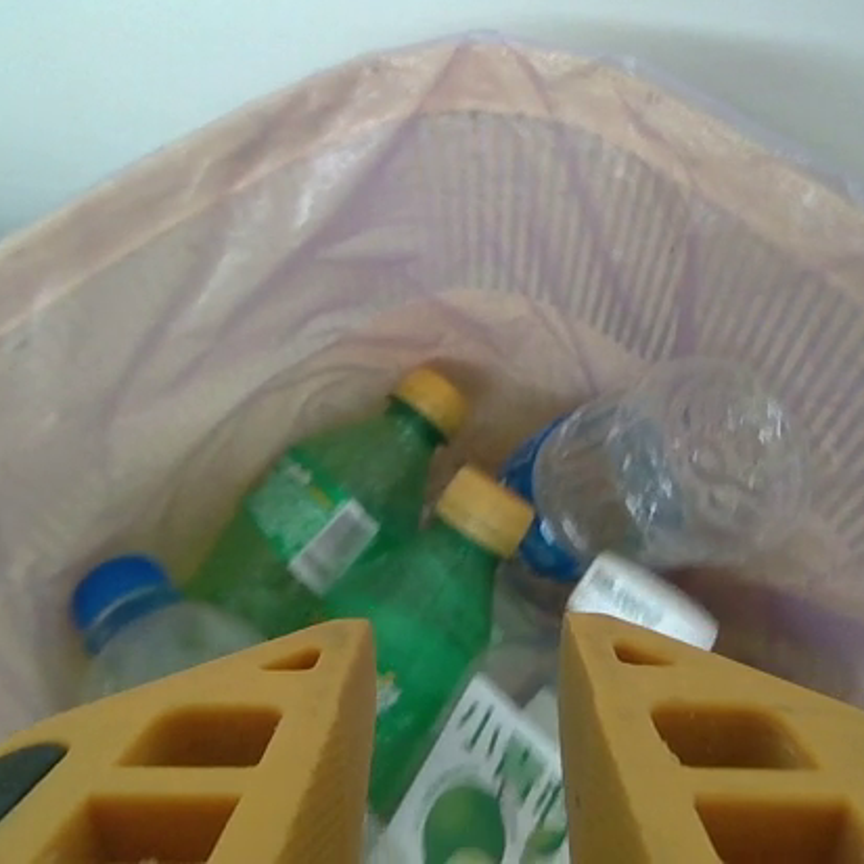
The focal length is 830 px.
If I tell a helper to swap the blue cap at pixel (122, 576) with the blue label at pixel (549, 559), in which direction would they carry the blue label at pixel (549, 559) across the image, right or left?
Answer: Left
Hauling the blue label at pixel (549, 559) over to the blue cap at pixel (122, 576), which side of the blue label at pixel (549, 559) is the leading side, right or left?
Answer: Left
